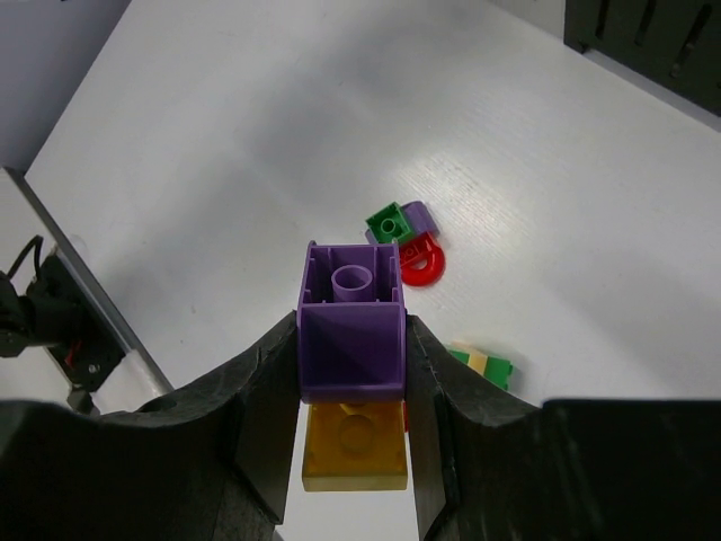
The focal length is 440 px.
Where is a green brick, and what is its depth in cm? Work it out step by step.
Pixel: (389, 225)
Opposite edges: (375, 237), (406, 218)
Size in the image = √((406 - 375)² + (237 - 218)²) = 36 px
True size ≈ 3.2 cm
Distance = focal length × true size / size in the image = 440 × 3.2 / 36 = 39.1 cm
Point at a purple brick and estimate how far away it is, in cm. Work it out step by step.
Pixel: (352, 310)
Opposite edges: (297, 322), (404, 322)
Size in the image = 404 - 297 = 107 px
True size ≈ 3.1 cm
Distance = focal length × true size / size in the image = 440 × 3.1 / 107 = 12.7 cm
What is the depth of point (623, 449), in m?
0.031
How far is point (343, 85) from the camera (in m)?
0.466
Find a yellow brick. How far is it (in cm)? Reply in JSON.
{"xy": [354, 440], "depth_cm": 13.8}
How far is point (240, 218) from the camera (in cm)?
49.9
